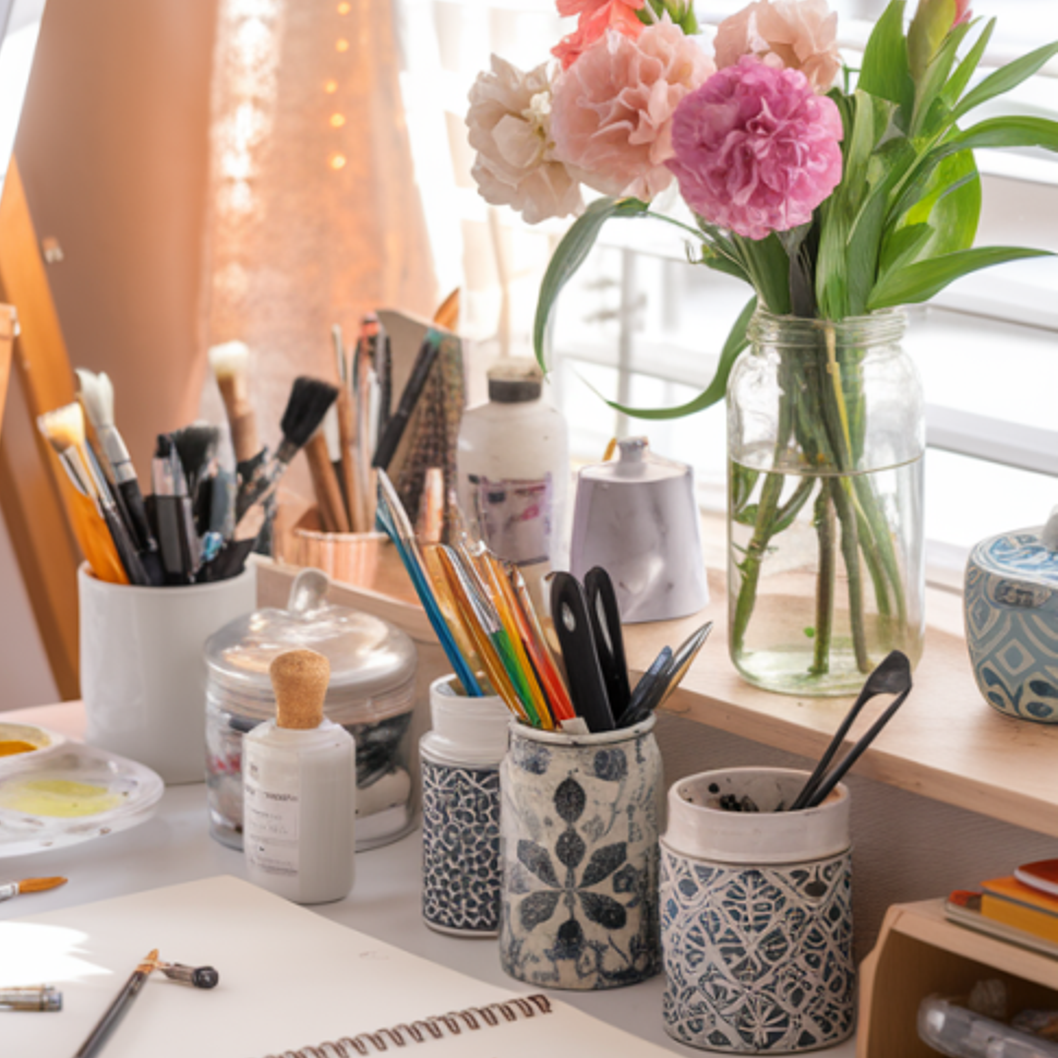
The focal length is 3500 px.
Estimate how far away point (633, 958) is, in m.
1.369
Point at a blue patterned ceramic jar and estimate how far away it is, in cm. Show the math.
Pixel: (758, 915)
Edge pixels: (747, 766), (768, 1052)
Apparent size = sqrt((768 - 747)^2 + (1052 - 766)^2) = 287 px
Actual size ≈ 10.7 cm
Depth = focal length * actual size / apparent size = 3500 * 10.7 / 287 = 130.5 cm
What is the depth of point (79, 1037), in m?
1.281
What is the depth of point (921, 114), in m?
1.376
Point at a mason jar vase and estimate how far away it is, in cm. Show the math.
Pixel: (821, 500)
Edge pixels: (816, 692), (827, 323)
Apparent size = sqrt((827 - 816)^2 + (692 - 323)^2) = 369 px
Actual size ≈ 14.8 cm
Depth = focal length * actual size / apparent size = 3500 * 14.8 / 369 = 140.4 cm
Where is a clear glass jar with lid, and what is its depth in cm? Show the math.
Pixel: (347, 705)
Edge pixels: (236, 620), (417, 816)
Apparent size = sqrt((417 - 236)^2 + (816 - 620)^2) = 267 px
Actual size ≈ 11.6 cm
Depth = focal length * actual size / apparent size = 3500 * 11.6 / 267 = 152.1 cm
